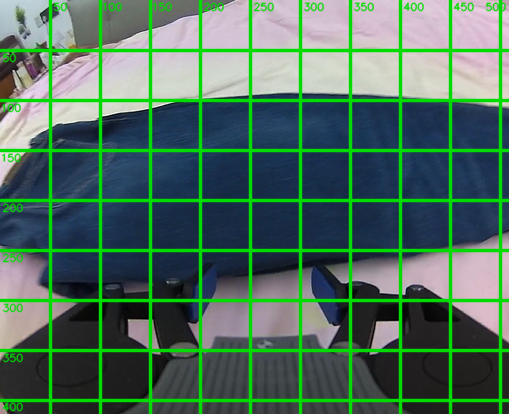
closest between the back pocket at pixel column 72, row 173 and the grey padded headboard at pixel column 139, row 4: The back pocket.
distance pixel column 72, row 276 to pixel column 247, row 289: 13.0 cm.
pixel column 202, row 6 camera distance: 72.9 cm.
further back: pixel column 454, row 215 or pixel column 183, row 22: Pixel column 183, row 22.
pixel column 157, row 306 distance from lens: 7.9 cm.
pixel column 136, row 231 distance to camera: 17.7 cm.
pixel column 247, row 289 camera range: 19.8 cm.
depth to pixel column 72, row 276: 16.0 cm.
